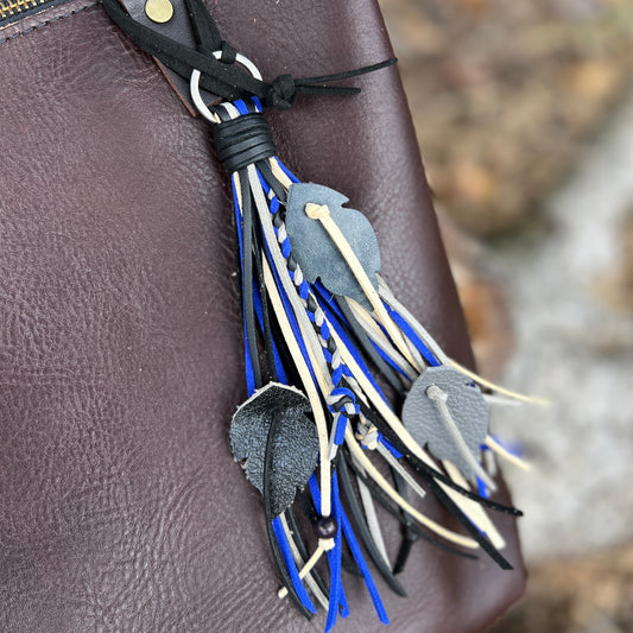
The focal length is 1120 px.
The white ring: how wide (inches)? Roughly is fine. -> 1
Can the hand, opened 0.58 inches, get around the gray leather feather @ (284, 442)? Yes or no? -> no
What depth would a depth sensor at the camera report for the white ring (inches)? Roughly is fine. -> 15
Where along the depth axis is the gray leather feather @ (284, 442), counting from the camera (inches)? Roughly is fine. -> 16
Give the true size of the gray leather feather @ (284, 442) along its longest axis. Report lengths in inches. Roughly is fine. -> 2
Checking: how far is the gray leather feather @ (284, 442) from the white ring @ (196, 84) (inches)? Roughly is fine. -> 5
